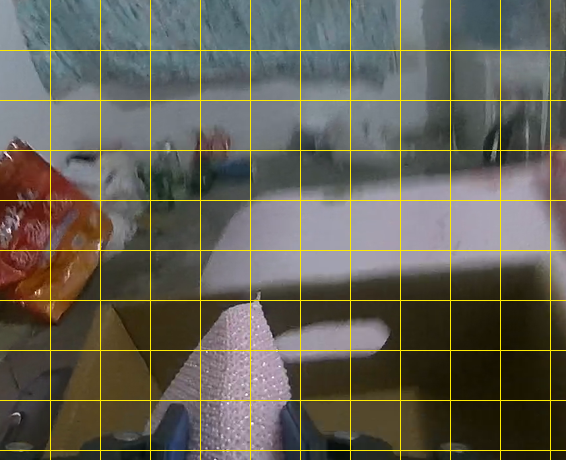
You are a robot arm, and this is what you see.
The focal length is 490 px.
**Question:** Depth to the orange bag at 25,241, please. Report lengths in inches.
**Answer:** 48.9

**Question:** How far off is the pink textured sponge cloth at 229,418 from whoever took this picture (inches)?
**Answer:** 4.8

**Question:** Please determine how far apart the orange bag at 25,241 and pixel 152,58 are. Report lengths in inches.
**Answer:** 29.3

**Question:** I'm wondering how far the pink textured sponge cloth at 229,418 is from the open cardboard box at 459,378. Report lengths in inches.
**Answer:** 10.4

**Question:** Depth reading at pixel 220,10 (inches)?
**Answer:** 59.6

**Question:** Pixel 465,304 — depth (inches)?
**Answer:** 11.8

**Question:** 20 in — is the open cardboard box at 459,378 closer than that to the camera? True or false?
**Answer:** true

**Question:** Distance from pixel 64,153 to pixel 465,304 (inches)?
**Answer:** 67.1

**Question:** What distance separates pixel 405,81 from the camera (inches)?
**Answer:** 66.7

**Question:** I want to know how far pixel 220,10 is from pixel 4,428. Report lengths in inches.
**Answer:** 56.2

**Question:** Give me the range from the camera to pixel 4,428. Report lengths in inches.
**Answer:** 17.3

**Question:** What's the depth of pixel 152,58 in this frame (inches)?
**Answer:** 61.9

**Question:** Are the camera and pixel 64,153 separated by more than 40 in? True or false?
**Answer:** true

